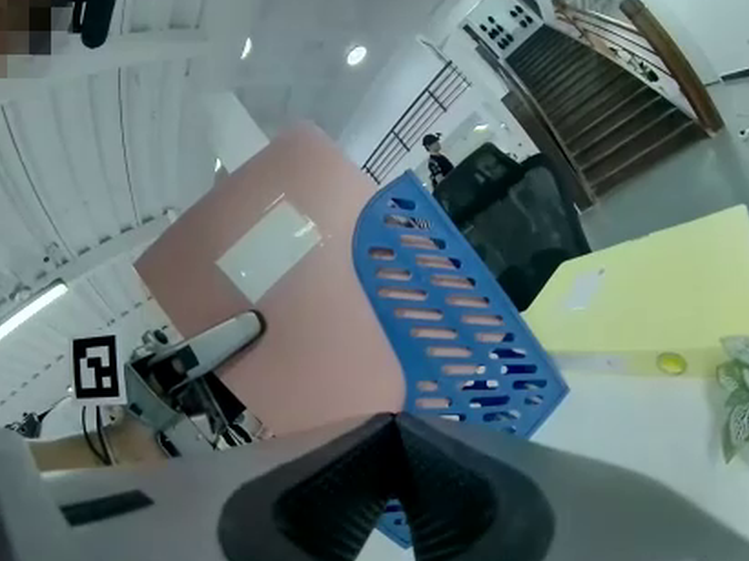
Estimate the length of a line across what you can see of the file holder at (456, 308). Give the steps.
Physical size ~ 11.8 cm
Opposite edges: (395, 354), (496, 284)
Apparent size = sqrt((496 - 395)**2 + (354 - 284)**2) = 123 px
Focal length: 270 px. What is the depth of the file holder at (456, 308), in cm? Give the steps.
Distance from the camera = focal length * physical size / apparent size = 270 * 11.8 / 123 = 25.9 cm
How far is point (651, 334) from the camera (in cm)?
20.9
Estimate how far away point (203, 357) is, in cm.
19.5
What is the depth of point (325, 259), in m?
0.237
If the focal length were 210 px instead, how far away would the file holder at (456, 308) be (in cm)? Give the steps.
Distance from the camera = focal length * physical size / apparent size = 210 * 11.8 / 123 = 20.1 cm
